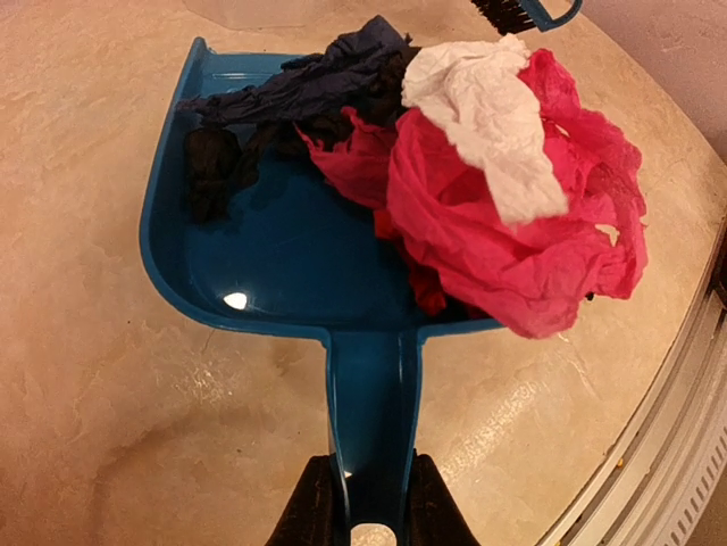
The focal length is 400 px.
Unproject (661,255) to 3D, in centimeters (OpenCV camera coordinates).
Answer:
(25.7, -1.6, 28.1)

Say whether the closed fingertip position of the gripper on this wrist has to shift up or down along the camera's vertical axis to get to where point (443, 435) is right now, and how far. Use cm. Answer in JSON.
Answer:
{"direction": "down", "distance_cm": 3.6}

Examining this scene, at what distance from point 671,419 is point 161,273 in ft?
1.089

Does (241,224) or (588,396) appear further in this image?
(588,396)

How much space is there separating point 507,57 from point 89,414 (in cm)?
24.0

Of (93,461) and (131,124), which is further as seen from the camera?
(131,124)

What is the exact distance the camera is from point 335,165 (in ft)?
0.367

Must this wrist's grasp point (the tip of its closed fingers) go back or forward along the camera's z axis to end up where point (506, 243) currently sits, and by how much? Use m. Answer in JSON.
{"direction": "back", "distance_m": 0.026}

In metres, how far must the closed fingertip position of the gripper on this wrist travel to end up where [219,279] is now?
0.068

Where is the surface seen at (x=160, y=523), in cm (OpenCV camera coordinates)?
(-10.4, 12.7, 15.8)

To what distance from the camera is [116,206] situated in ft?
0.703

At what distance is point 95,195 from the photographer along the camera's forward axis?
0.214 m

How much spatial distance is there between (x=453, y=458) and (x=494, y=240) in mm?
168

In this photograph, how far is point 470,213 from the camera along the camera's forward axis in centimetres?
6.9

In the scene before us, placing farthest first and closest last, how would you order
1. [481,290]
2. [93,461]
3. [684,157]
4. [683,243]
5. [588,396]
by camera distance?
[684,157]
[683,243]
[588,396]
[93,461]
[481,290]

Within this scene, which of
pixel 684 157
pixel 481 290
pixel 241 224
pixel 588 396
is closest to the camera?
pixel 481 290

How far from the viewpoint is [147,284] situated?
20.2 cm

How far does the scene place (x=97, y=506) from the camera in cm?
15.3

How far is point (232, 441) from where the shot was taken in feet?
0.597

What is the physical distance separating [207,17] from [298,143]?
10.74 inches

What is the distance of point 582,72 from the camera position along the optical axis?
14.07 inches

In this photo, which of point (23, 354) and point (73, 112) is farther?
point (73, 112)

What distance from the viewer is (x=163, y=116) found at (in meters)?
0.243

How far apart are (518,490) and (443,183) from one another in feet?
0.653

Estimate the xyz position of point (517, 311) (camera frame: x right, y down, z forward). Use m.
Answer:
(0.027, 0.007, 0.068)

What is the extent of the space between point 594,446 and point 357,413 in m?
0.212

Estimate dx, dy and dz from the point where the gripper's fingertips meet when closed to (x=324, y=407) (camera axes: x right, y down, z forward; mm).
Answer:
(-22, 18, 102)
